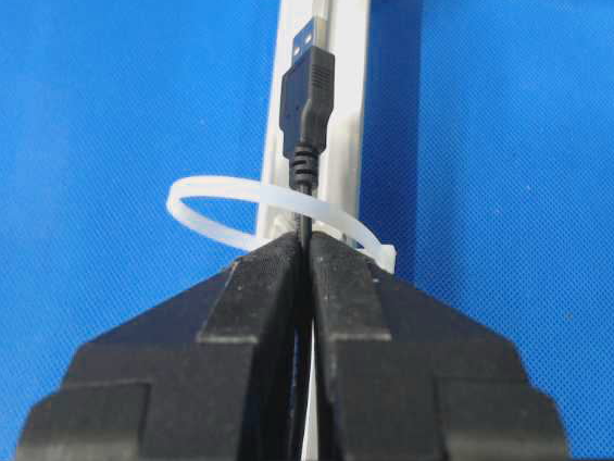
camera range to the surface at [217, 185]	15.1cm.
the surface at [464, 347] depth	8.0cm.
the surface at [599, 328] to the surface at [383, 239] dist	7.4cm.
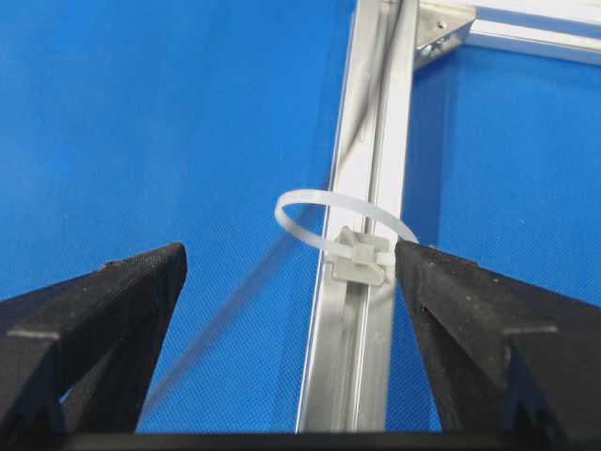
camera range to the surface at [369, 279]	22.8cm.
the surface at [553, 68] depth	31.9cm.
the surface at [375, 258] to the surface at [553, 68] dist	16.8cm.
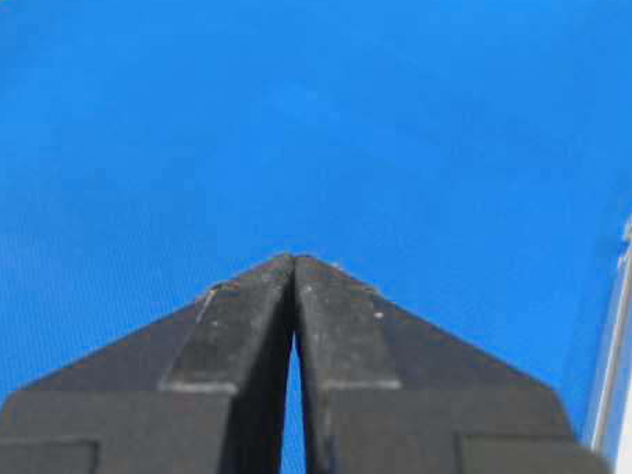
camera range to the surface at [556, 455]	7.1cm.
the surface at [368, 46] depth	37.8cm.
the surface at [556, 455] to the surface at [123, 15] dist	31.9cm.
